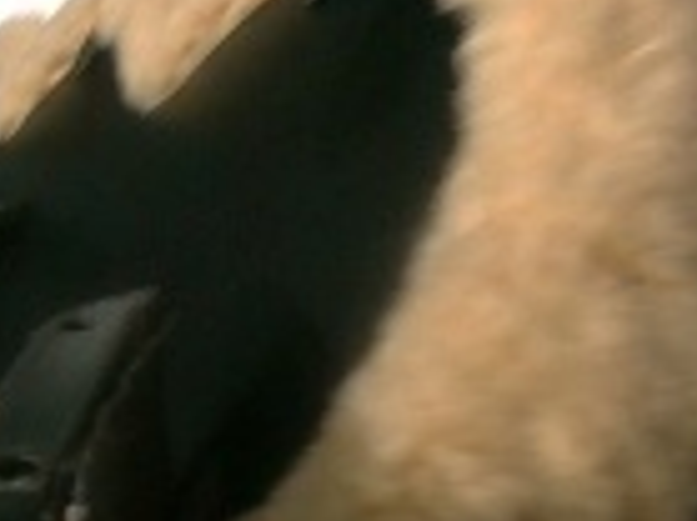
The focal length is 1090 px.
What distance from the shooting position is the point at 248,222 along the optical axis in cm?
13.8

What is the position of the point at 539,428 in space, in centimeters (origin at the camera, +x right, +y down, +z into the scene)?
(1.7, 1.5, 10.0)

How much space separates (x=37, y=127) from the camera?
19.6 centimetres

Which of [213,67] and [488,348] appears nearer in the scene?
[488,348]

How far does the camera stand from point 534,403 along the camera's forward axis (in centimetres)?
10.0

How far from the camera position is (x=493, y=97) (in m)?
0.115

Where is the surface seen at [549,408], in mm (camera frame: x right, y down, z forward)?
(18, 14, 100)

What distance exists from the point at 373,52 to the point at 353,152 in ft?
0.044

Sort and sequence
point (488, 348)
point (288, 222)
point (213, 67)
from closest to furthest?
point (488, 348), point (288, 222), point (213, 67)

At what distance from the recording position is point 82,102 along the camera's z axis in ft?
0.616

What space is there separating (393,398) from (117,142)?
8.4cm

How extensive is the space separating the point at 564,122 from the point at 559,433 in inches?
1.21

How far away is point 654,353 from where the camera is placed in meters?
0.101

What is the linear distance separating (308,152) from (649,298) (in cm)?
5.0

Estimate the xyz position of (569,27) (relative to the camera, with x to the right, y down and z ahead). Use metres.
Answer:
(0.022, -0.023, 0.113)

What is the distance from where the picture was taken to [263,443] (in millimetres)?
115

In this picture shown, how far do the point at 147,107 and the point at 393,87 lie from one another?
0.055 meters

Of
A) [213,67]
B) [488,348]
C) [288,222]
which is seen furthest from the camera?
[213,67]

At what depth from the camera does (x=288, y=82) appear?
0.144 meters

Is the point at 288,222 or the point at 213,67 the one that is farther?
the point at 213,67

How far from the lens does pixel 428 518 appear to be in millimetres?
99

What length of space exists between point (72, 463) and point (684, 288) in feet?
0.195

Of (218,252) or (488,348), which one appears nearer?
(488,348)
